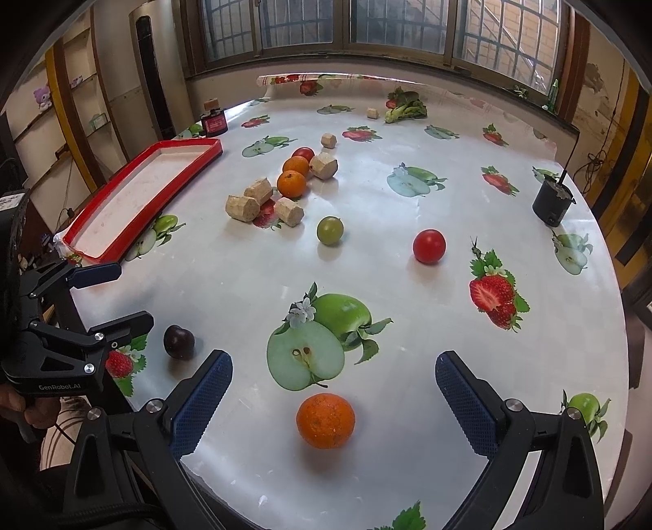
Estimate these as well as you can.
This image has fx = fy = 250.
1. The green fruit near <306, 354> — how wide is it in reality?
About 57 mm.
2. The red tomato near <428, 247> to the orange near <324, 418>, how far?
They're about 167 mm apart.
3. which one is more distant the orange near <324, 418> or the red tomato near <428, 247>
That's the red tomato.
4. How far from the camera would you say the green fruit near <306, 354> is?
The depth is 184 mm.
